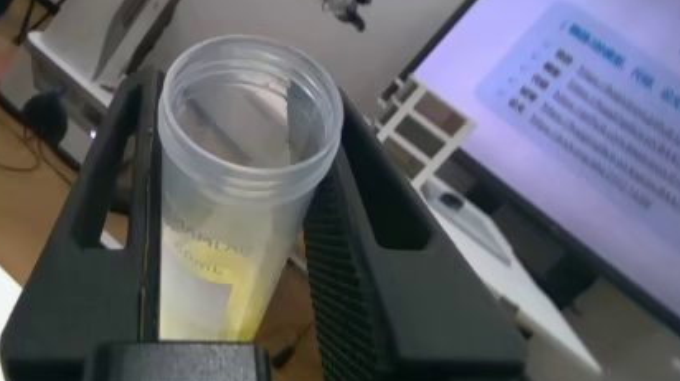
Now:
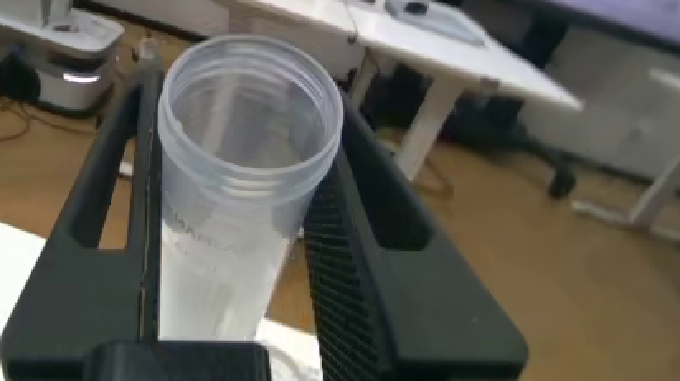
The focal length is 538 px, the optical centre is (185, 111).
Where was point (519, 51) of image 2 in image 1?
[541, 283]
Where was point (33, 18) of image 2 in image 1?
[86, 69]
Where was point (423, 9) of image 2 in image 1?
[457, 204]
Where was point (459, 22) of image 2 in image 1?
[489, 231]
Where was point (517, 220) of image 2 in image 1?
out of view
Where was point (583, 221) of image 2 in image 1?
out of view
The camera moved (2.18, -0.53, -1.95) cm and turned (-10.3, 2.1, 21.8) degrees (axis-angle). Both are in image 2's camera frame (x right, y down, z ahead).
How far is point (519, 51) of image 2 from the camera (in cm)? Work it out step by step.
Match in image 1: (541, 283)
Lens distortion: small
Without the rotation = (541, 283) rotated by (10.3, -2.1, -21.8) degrees = (527, 48)
Parallax in x = 527 - 519 = 8 px, too small to triangulate
Depth ≈ 273.4 cm
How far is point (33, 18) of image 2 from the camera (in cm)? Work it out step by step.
Match in image 1: (86, 69)
Lens distortion: small
Without the rotation = (86, 69) rotated by (10.3, -2.1, -21.8) degrees = (36, 16)
Parallax in x = 36 - 33 = 3 px, too small to triangulate
Depth ≈ 199.7 cm
